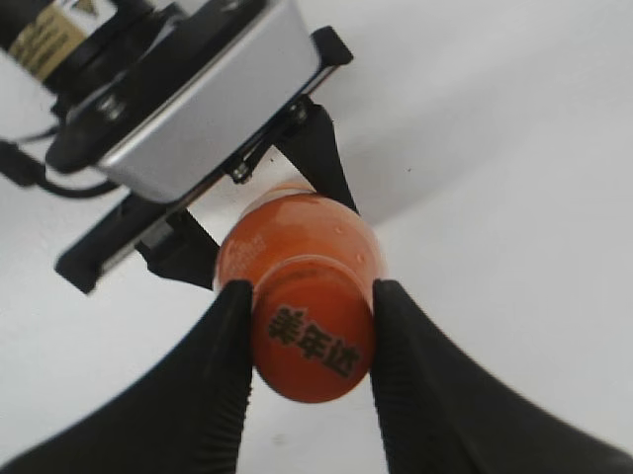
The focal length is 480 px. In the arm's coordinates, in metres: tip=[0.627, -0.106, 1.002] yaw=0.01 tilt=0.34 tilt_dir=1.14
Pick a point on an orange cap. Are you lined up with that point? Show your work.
Orange cap: pixel (312, 342)
Going straight down, the gripper lands at: (314, 320)
Error right in the image ≈ -0.003 m
Error up in the image ≈ -0.001 m
Image right, in the arm's axes = (cos(yaw), sin(yaw)) = (cos(0.01), sin(0.01)) = (1.000, 0.010)
Image up, in the arm's axes = (-sin(yaw), cos(yaw)) = (-0.010, 1.000)
Move = error right × image right + error up × image up = -0.003 × (1.000, 0.010) + (-0.001) × (-0.010, 1.000) = (-0.003, -0.001) m
Target = tip + move = (0.627, -0.106) + (-0.003, -0.001) = (0.624, -0.107) m
Length of the move = √((-0.003)² + (-0.001)²) = 0.003 m
Lined up (within 0.02 m)? 0.003 < 0.02, so yes
